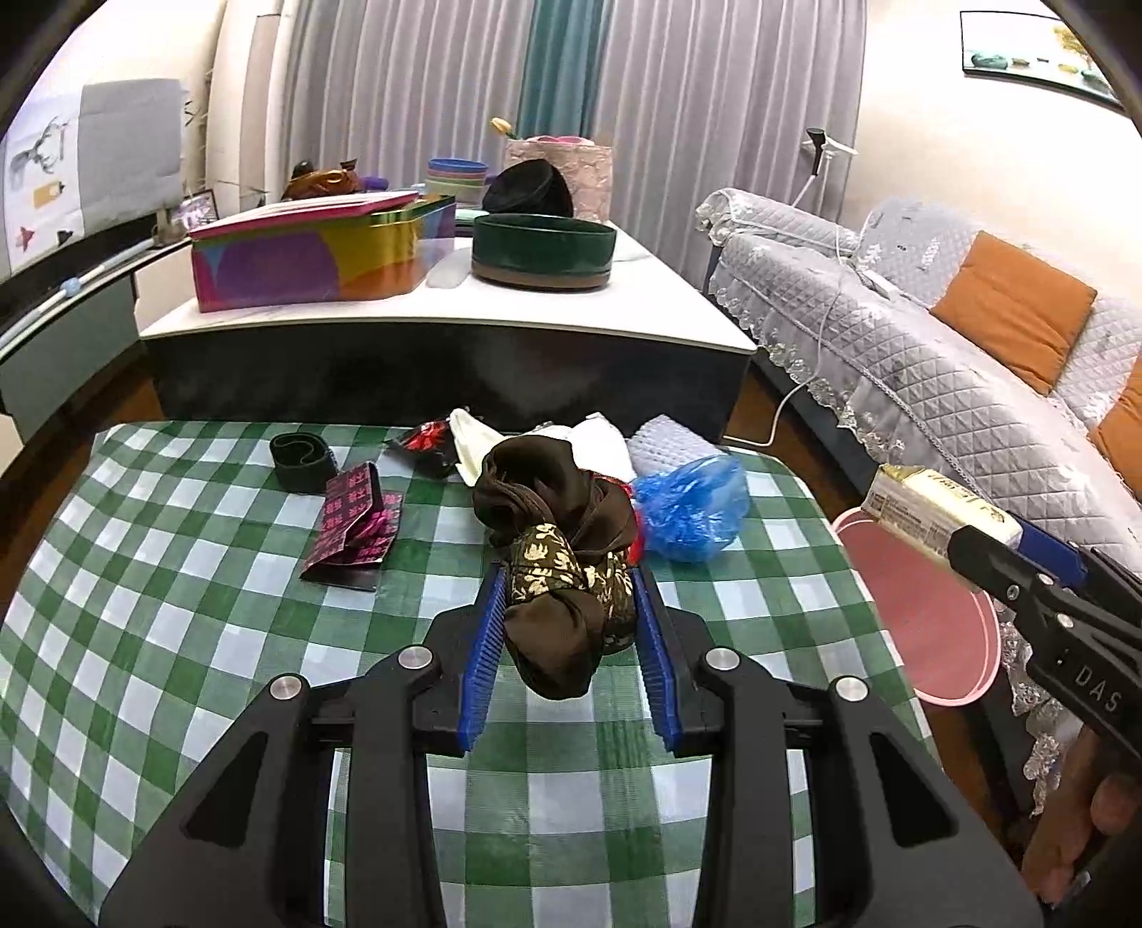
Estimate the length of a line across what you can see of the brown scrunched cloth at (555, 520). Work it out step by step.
Actual size ≈ 6.3 cm
Opposite edges: (535, 435), (593, 672)
Size in the image = sqrt((593 - 535)^2 + (672 - 435)^2) = 244 px
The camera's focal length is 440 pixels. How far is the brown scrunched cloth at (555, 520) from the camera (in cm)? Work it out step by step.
Depth = focal length * actual size / size in the image = 440 * 6.3 / 244 = 11.4 cm
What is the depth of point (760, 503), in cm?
33.1
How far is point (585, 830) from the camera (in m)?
0.14
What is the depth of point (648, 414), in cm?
36.3
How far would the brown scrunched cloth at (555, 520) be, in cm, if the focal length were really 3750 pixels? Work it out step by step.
Depth = focal length * actual size / size in the image = 3750 * 6.3 / 244 = 96.8 cm
